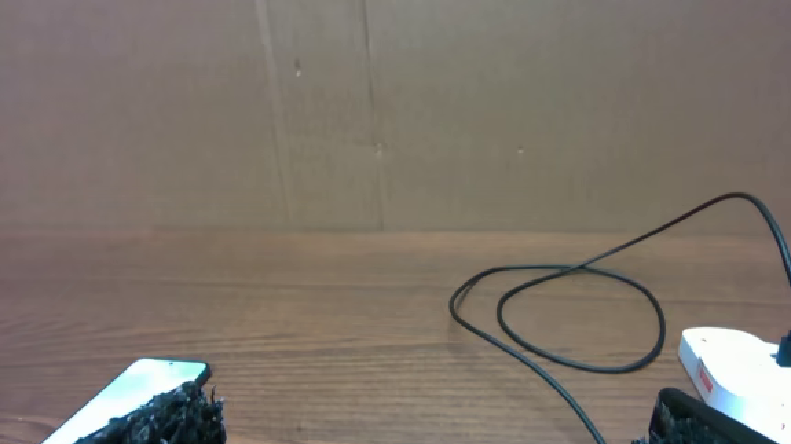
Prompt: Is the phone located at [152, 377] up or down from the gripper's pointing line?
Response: down

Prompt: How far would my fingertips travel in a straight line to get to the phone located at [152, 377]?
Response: 376 mm

